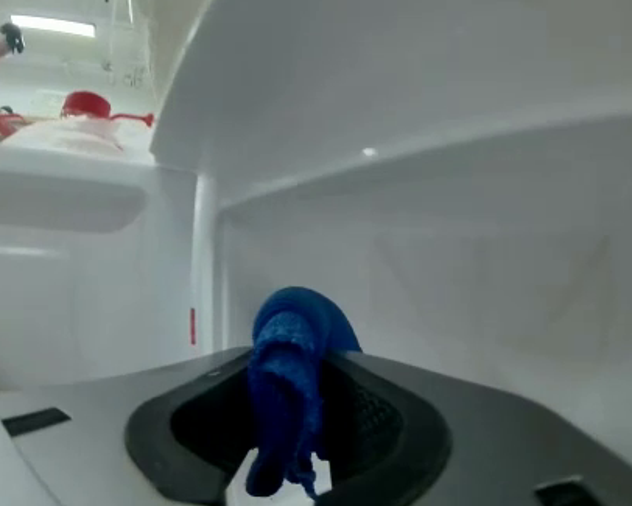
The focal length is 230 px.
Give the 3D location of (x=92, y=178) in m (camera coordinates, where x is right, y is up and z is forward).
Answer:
(-0.132, 0.042, 0.100)

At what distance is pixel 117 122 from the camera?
0.560 ft

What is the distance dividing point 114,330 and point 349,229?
19.7 cm

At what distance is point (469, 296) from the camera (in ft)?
0.558

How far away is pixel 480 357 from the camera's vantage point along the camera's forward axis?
0.527ft

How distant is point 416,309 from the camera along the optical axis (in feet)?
0.654

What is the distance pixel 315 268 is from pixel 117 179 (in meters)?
0.157

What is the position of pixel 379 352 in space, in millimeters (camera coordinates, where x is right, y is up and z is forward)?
(62, -98, 221)

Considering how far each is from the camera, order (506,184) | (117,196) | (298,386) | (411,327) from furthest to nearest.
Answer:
(411,327)
(506,184)
(117,196)
(298,386)

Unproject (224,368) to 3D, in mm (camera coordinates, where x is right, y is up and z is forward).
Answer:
(-34, -45, 82)

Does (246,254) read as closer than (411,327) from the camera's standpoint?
Yes

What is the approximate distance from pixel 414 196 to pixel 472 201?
0.156 ft

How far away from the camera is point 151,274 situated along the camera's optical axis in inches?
5.09

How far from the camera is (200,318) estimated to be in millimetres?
143

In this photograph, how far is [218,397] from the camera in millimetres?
70

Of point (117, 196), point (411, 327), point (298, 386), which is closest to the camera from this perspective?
point (298, 386)

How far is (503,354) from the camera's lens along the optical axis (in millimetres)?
148

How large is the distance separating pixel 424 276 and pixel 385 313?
0.169 feet

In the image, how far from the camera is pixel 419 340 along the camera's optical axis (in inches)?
7.72

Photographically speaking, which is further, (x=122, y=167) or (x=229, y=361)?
(x=122, y=167)

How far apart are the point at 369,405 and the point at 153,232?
14.5 cm

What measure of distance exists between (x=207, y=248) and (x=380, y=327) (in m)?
0.171

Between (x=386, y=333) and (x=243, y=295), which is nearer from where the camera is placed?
(x=243, y=295)
